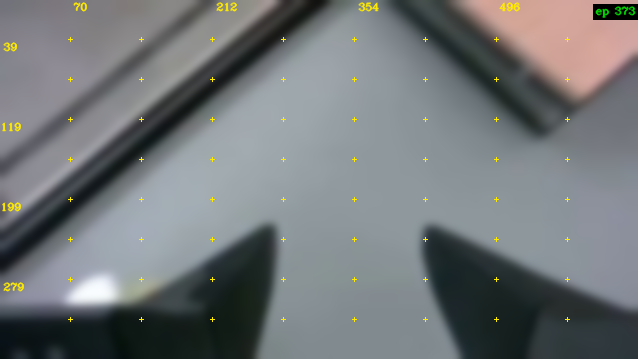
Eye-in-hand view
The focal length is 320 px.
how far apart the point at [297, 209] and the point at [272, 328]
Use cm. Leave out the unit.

7.9

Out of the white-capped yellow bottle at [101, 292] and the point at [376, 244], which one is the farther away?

point at [376, 244]

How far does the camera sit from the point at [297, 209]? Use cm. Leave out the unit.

23.0

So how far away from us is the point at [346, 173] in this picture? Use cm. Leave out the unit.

23.3

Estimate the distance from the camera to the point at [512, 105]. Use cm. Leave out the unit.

22.6

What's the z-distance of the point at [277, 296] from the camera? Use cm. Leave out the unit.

21.4

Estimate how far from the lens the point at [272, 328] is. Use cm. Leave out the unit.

20.8

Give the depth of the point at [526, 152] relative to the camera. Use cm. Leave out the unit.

22.0

